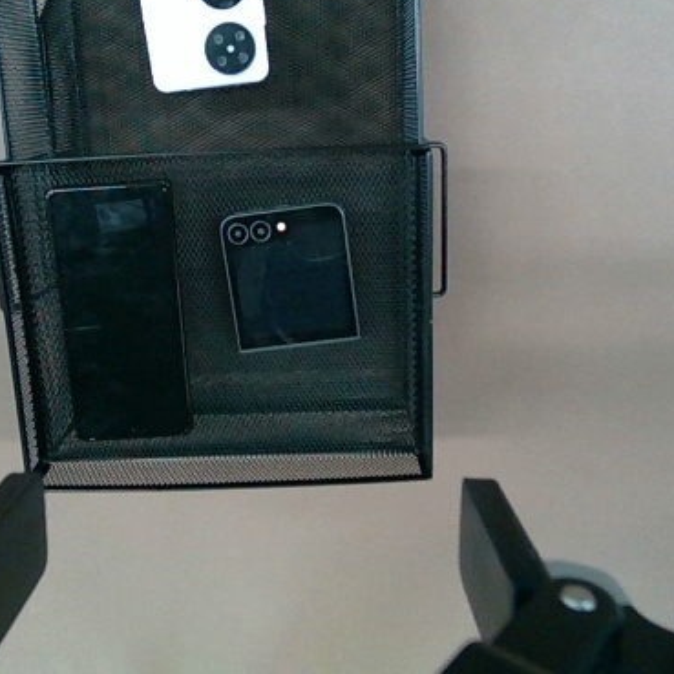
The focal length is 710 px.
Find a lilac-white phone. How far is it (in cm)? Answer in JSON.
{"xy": [203, 17], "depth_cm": 43.5}
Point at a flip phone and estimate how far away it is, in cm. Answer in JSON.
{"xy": [293, 276], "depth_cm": 40.6}
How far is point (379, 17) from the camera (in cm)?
51.4
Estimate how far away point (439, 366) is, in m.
0.567
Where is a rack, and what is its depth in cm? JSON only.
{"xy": [347, 72], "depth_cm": 52.3}
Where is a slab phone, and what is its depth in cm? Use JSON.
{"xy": [117, 309], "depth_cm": 42.1}
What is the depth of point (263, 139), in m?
0.534
